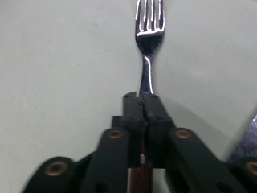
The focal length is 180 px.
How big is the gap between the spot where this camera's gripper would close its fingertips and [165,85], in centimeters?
3.4

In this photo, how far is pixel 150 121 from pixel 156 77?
0.214ft

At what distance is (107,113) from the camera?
13.9cm

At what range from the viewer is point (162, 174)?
9.7cm

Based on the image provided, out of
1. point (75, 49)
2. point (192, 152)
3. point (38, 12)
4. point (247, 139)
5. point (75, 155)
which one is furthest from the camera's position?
point (38, 12)

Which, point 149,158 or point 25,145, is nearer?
point 149,158

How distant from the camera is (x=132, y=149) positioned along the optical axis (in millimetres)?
77

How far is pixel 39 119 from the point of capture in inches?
5.95

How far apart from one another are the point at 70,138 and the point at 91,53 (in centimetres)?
7.5

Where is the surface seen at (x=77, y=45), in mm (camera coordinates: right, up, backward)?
(-47, 47, -160)

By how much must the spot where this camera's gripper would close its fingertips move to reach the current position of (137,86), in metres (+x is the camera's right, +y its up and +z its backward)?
(0.001, 0.014, -0.026)

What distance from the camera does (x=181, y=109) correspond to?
12.7 cm

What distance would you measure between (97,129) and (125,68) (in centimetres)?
5.4

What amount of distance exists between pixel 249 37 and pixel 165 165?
0.114 meters

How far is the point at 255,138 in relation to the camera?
0.110 m

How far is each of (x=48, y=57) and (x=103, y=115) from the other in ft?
0.262

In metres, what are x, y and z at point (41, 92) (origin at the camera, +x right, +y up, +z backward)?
(-0.079, 0.004, -0.157)

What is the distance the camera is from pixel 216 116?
121mm

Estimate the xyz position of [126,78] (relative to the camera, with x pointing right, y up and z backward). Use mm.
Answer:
(-2, 15, -142)

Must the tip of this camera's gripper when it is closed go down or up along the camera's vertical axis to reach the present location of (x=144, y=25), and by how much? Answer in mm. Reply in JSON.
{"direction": "up", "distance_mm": 67}

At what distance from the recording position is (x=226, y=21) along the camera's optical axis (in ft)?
0.440

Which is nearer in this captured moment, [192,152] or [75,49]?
[192,152]

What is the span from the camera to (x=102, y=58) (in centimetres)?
15.1

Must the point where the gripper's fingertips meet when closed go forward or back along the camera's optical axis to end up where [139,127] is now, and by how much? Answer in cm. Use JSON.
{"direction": "back", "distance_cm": 3.5}

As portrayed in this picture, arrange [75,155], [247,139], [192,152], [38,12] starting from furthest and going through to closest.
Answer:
[38,12]
[75,155]
[247,139]
[192,152]

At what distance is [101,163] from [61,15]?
0.165 m

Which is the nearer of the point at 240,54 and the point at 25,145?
the point at 240,54
